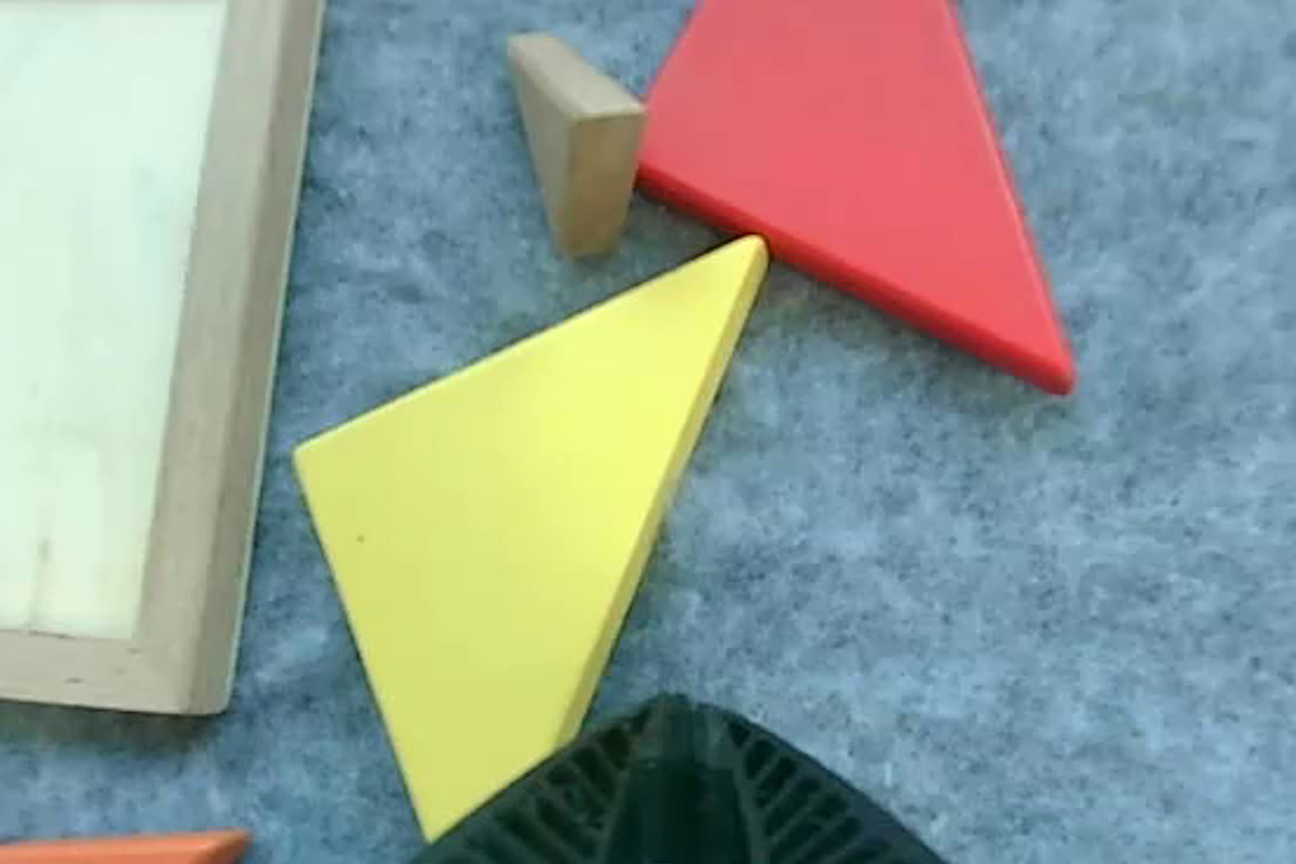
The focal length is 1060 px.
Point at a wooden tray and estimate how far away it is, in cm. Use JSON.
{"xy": [146, 85], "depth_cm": 15.4}
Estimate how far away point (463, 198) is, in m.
0.149
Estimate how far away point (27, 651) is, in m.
0.137
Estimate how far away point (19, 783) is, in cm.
14.4
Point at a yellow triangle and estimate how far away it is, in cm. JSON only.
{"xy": [489, 508], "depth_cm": 13.2}
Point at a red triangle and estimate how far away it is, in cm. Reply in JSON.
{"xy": [818, 113], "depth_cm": 13.7}
